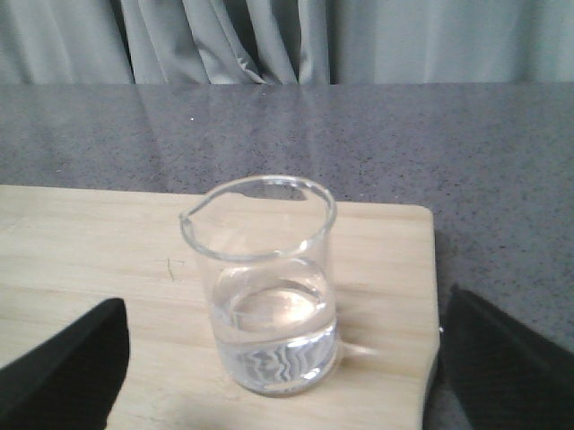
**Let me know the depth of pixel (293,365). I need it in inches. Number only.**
5.9

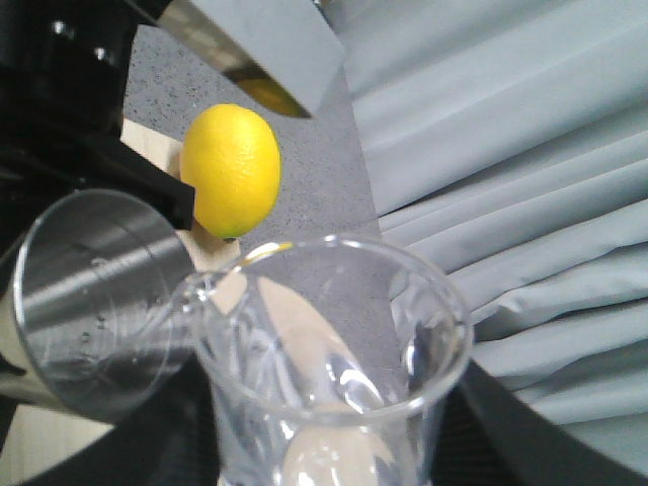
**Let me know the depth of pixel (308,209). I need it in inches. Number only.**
20.3

